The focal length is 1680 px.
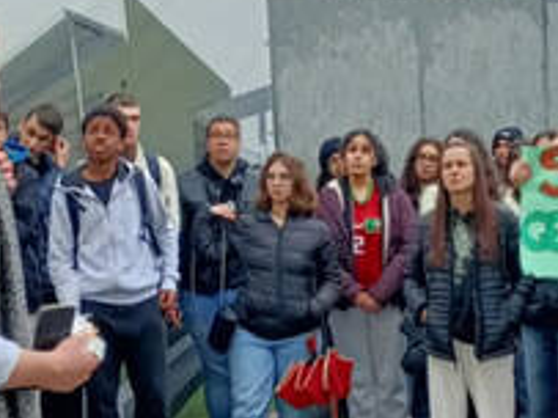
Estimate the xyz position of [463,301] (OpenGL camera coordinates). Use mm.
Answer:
(923, -461, -8412)

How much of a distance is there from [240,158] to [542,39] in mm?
3790

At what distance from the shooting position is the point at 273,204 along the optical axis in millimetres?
9197

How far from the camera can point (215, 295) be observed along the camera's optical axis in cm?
990

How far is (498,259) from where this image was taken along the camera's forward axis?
27.4ft

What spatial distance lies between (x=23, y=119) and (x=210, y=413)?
205 centimetres

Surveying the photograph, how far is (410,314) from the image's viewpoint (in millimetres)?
8904

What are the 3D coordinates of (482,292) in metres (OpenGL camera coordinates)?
(1.01, -0.42, -8.35)

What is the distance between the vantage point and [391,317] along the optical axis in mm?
9691

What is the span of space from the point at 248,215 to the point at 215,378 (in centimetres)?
117

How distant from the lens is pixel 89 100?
33.0ft

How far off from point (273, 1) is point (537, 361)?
12.1 feet

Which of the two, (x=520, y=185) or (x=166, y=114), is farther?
(x=166, y=114)

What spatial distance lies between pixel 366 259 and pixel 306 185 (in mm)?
637

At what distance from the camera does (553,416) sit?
8780mm

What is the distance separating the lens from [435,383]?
8.55 metres

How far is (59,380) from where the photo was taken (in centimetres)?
369

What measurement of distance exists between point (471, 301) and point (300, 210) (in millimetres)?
1273

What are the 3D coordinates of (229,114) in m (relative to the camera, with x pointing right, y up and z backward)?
(-0.32, 0.61, -10.86)
